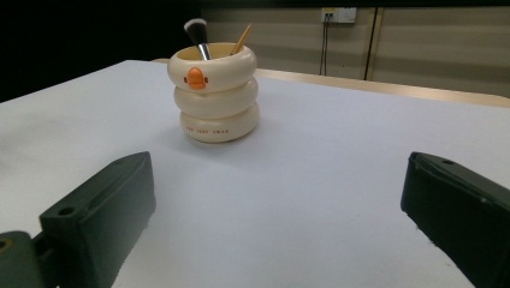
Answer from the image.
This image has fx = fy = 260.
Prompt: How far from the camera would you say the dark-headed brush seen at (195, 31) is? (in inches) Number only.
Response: 12.4

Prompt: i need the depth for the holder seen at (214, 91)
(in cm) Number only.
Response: 27.6

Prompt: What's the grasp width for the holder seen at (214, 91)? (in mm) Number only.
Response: 95

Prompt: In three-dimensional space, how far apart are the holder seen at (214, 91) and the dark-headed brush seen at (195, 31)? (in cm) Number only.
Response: 9.5

